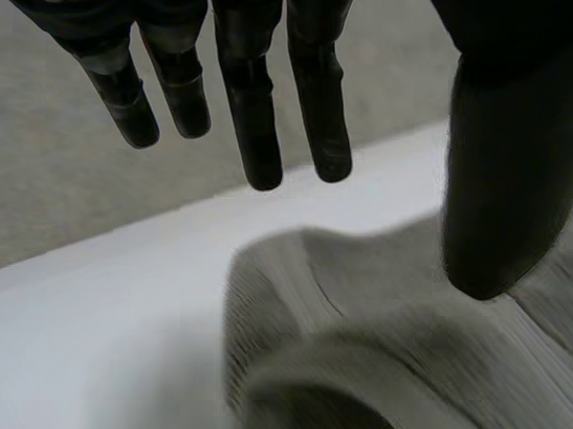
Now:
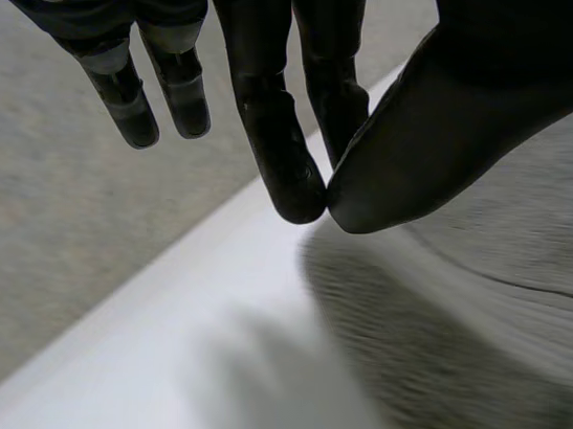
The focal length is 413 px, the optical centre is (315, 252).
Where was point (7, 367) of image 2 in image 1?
out of view
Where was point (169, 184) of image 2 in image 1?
[178, 163]
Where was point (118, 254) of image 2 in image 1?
[114, 205]
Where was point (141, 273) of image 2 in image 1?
[128, 227]
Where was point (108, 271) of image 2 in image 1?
[100, 216]
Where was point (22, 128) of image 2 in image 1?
[75, 77]
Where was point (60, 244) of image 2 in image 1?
[69, 180]
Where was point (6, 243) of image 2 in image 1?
[26, 164]
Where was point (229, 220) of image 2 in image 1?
[216, 210]
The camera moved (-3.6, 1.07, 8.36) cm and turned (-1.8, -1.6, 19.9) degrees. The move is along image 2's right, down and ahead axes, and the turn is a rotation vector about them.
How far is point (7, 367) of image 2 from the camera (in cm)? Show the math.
Same point in image 1: out of view, so can't triangulate
Depth ≈ 47.0 cm
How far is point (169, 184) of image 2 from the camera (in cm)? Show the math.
Same point in image 1: (178, 163)
Lens distortion: small
Corrected for the turn = (178, 163) rotated by (1.8, 1.6, -19.9) degrees = (166, 200)
Parallax in y = 200 - 184 = 16 px
Pixels from centre = 200 - 252 = -52 px
Depth = (focal length * move down - pixels from centre * move ahead) / parallax = (413 * 1.07 - (-52) * 8.36) / 16 = (441.91 - (-434.72)) / 16 = 876.63 / 16 = 54.8 cm
